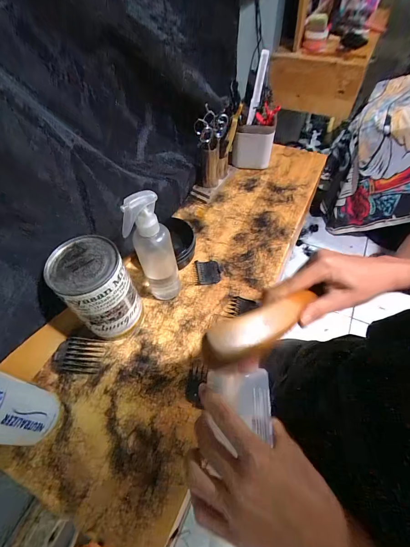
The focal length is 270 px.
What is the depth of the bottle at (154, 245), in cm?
38.8
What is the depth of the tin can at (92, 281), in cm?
37.9
